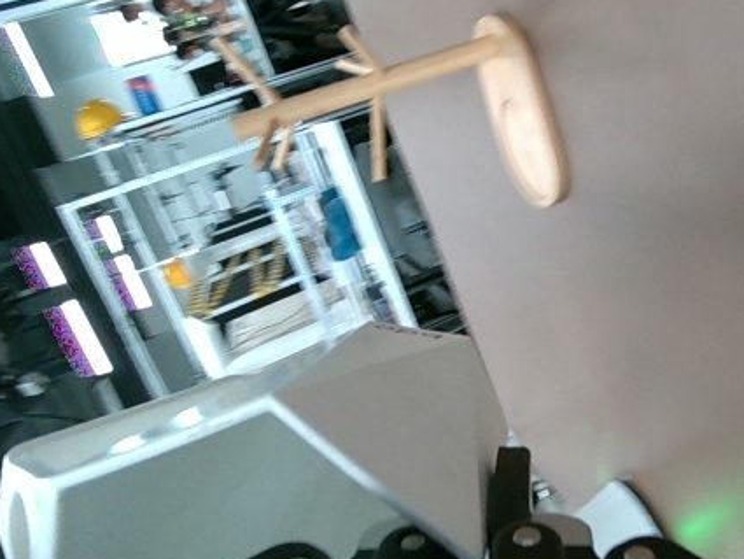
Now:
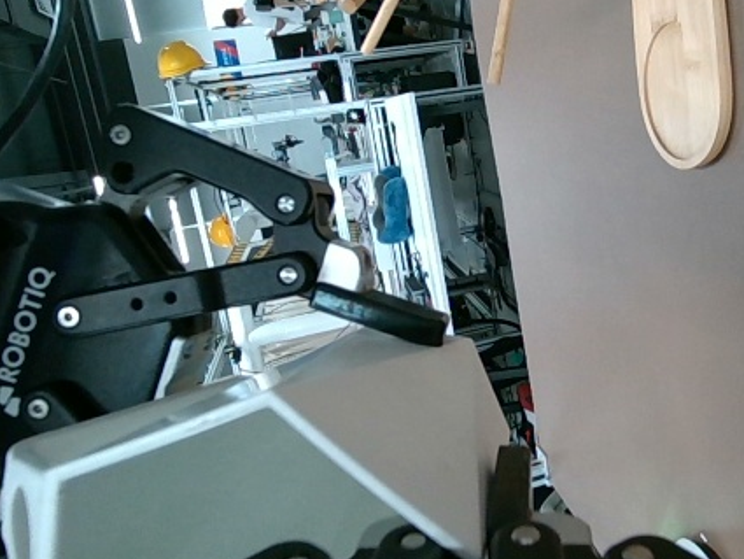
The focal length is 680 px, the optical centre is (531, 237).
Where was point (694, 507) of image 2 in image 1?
[617, 451]
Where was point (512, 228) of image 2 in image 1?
[442, 243]
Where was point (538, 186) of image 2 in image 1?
[453, 210]
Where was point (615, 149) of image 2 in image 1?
[500, 185]
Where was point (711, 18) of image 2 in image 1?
[535, 100]
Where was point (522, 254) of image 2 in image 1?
[455, 265]
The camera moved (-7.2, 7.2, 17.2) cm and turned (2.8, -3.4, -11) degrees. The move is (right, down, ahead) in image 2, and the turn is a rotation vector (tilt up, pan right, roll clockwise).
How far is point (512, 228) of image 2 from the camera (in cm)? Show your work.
Same point in image 1: (442, 243)
Lens distortion: small
With the camera's turn undone = (442, 243) rotated by (-2.8, 3.4, 11) degrees = (480, 263)
Parallax in y = 263 − 228 = 35 px
Pixels from centre = 263 − 237 = 26 px
Depth = (focal length × move down − pixels from centre × move ahead) ÷ parallax = (680 × 7.2 − 26 × 17.2) ÷ 35 = (4896 − 447.2) ÷ 35 = 4448.8 ÷ 35 = 127.1 cm
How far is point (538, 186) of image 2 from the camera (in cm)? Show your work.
Same point in image 1: (453, 210)
Lens distortion: small
With the camera's turn undone = (453, 210) rotated by (-2.8, 3.4, 11) degrees = (497, 233)
Parallax in y = 233 − 186 = 47 px
Pixels from centre = 233 − 237 = -4 px
Depth = (focal length × move down − pixels from centre × move ahead) ÷ parallax = (680 × 7.2 − (-4) × 17.2) ÷ 47 = (4896 − (-68.8)) ÷ 47 = 4964.8 ÷ 47 = 105.6 cm
